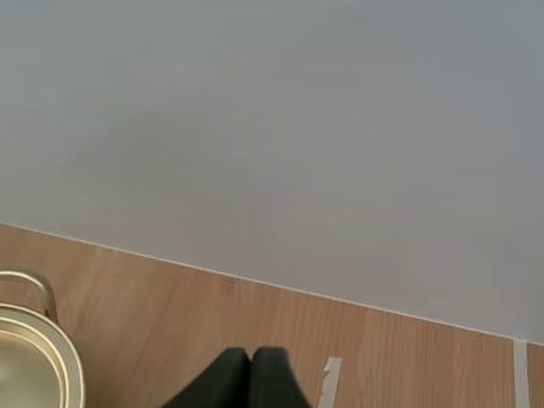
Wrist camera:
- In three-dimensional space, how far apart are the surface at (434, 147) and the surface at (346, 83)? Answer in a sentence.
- In the real scene, the surface at (434, 147) and the surface at (346, 83) are separated by 2.8 inches, point to point.
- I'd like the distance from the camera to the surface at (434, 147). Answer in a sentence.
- Seen from the camera, the surface at (434, 147) lies at a depth of 13.2 inches.
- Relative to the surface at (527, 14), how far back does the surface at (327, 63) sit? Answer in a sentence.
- Relative to the camera, the surface at (327, 63) is deeper than the surface at (527, 14) by 2.1 inches.
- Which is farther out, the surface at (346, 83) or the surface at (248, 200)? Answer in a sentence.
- In terms of distance to the camera, between the surface at (346, 83) and the surface at (248, 200) the larger belongs to the surface at (248, 200).
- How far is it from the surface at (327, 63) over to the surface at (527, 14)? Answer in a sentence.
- The distance from the surface at (327, 63) to the surface at (527, 14) is 4.3 inches.
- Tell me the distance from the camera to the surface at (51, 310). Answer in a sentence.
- The depth of the surface at (51, 310) is 16.1 inches.
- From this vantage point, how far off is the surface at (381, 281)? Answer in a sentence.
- In this image, the depth of the surface at (381, 281) is roughly 18.2 inches.
